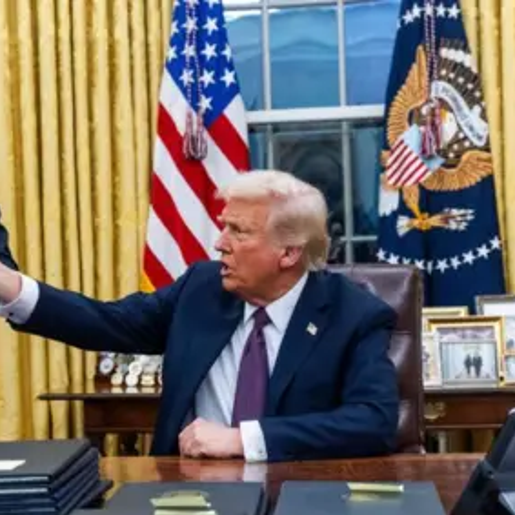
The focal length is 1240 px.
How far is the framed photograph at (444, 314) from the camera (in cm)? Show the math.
Endpoints: (421, 315), (468, 313)
True span ~ 14.4 cm
Apparent span = sqrt((468 - 421)**2 + (315 - 313)**2) = 47 px
Depth = focal length * true span / apparent span = 1240 * 14.4 / 47 = 379.9 cm
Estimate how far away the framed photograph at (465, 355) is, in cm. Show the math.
Endpoints: (429, 331), (502, 331)
True span ~ 21.4 cm
Apparent span = 502 - 429 = 73 px
Depth = focal length * true span / apparent span = 1240 * 21.4 / 73 = 363.5 cm
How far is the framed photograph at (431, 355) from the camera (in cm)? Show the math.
Endpoints: (431, 331), (432, 386)
True span ~ 15.9 cm
Apparent span = sqrt((432 - 431)**2 + (386 - 331)**2) = 55 px
Depth = focal length * true span / apparent span = 1240 * 15.9 / 55 = 358.5 cm
